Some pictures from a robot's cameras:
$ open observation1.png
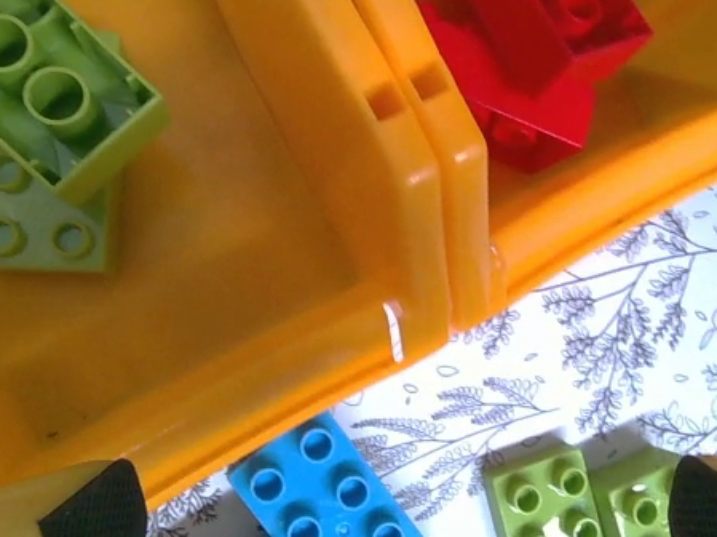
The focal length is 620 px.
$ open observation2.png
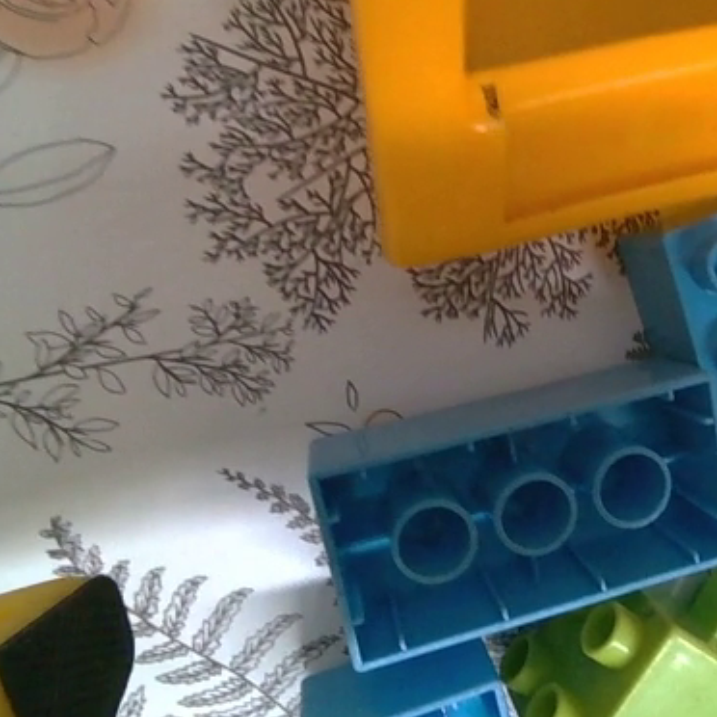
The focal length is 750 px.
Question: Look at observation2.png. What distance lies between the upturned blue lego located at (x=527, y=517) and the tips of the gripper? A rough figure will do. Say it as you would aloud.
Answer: Three centimetres

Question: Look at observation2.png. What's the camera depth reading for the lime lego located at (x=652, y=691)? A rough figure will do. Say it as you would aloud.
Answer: Eleven centimetres

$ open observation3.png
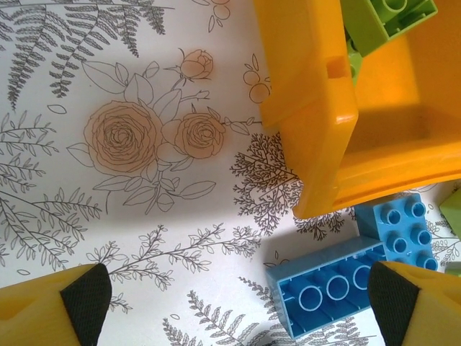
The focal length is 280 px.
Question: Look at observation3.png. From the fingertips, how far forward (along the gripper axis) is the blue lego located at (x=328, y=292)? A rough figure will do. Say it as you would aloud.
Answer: Three centimetres

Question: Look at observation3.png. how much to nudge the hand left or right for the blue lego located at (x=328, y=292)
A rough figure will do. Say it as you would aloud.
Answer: Right: five centimetres

